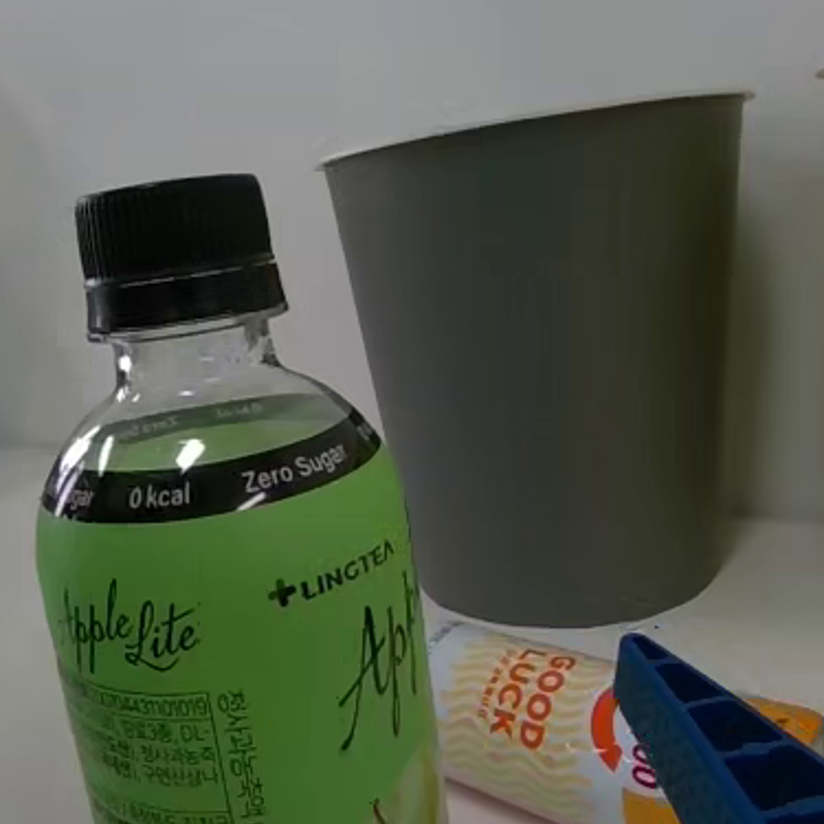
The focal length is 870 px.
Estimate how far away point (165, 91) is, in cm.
69.8
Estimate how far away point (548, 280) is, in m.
0.355
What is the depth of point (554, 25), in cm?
49.1
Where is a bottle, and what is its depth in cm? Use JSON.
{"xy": [231, 600], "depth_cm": 11.9}
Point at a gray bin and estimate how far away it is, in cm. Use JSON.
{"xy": [546, 352], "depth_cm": 36.6}
